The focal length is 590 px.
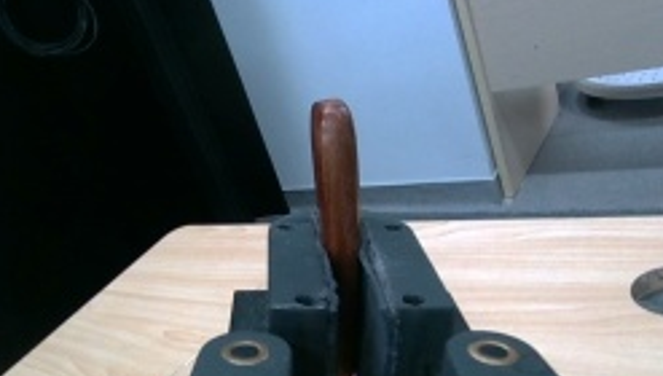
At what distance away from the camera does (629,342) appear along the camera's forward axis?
343mm

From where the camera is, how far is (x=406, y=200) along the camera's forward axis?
5.995ft

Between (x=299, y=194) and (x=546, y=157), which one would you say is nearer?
(x=546, y=157)

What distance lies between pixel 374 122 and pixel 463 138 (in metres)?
0.27

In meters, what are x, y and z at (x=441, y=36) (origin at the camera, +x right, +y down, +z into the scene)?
(0.276, -0.384, 1.536)

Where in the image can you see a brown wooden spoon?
[334,170]

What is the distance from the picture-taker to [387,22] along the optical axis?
62.24 inches

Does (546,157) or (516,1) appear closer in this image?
(516,1)

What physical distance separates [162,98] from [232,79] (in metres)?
0.21

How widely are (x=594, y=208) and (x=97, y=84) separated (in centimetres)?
134.5

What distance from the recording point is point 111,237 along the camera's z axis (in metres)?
1.63

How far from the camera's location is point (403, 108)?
66.61 inches

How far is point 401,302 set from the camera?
0.257 feet

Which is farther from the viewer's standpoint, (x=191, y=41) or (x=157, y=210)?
(x=157, y=210)

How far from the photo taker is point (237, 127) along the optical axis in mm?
1710

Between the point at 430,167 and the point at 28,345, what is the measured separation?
3.988ft

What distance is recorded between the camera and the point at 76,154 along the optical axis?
154.5 cm

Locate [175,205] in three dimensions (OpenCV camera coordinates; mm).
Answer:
(-488, 55, 1790)
